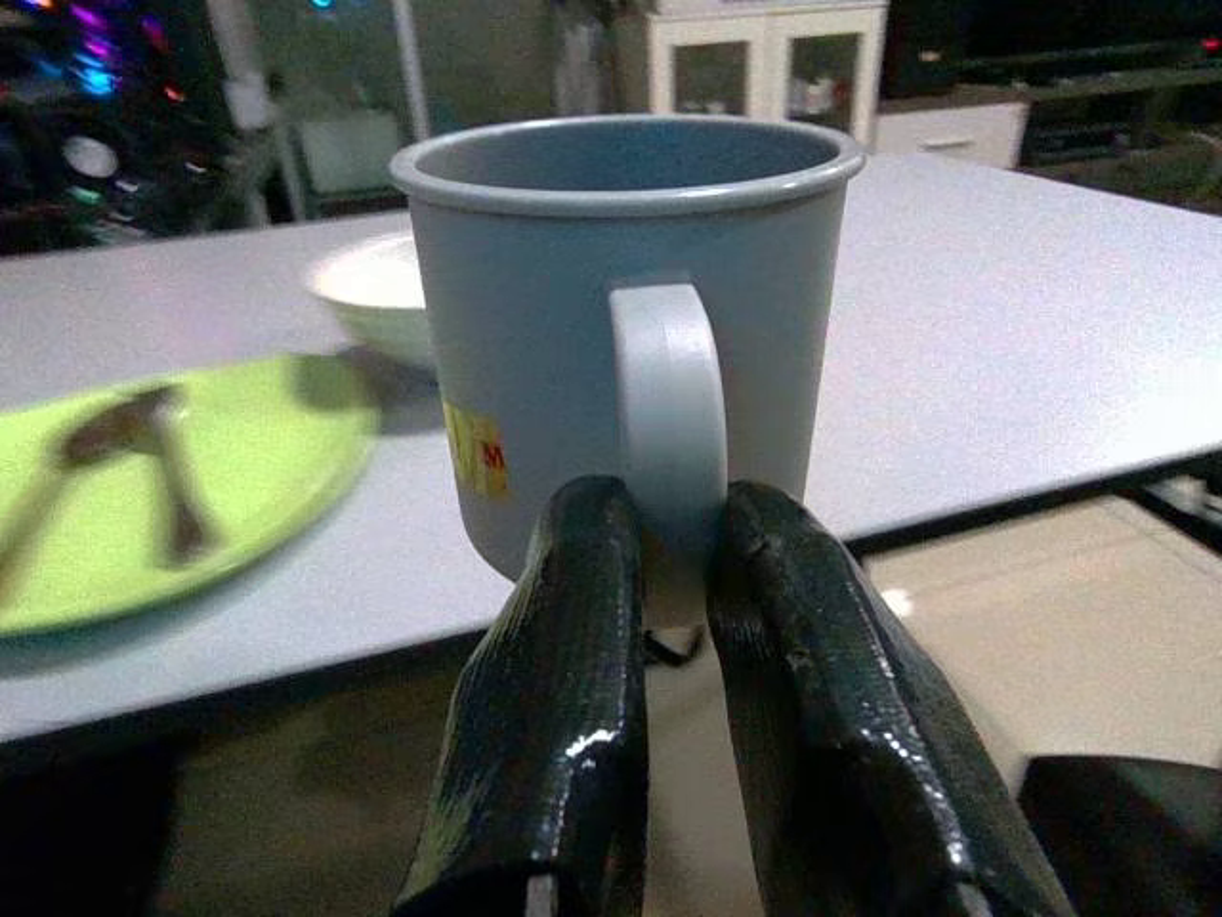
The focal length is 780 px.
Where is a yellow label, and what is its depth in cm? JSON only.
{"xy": [478, 453], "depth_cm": 14.1}
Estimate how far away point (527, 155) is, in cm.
16.6
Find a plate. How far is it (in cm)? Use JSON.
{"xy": [273, 430], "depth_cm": 37.0}
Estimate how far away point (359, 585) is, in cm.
28.0
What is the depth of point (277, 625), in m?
0.265
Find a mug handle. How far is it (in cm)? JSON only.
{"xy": [669, 373], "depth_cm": 9.2}
